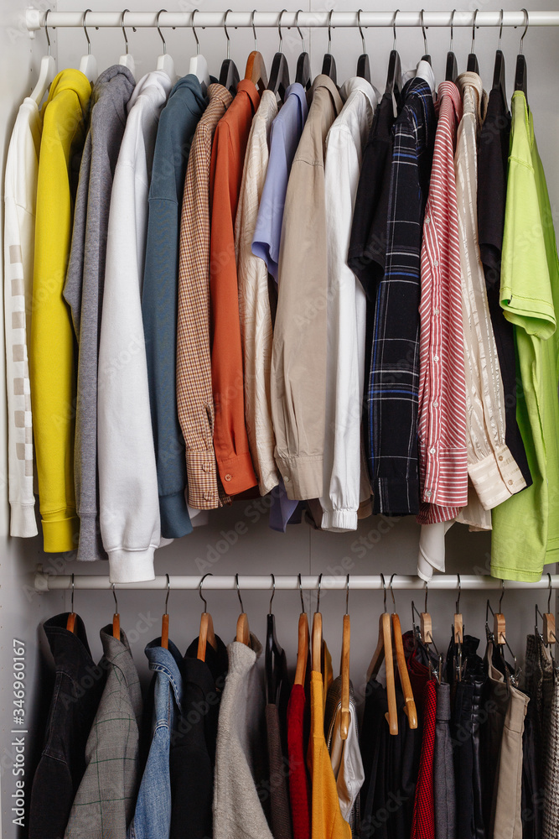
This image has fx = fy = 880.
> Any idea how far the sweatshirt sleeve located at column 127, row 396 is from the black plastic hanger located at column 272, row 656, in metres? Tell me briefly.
~0.47m
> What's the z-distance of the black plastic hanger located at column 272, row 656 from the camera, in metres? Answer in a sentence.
It's about 1.33m away.
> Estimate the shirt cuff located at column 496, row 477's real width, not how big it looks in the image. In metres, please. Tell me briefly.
Something like 0.08m.
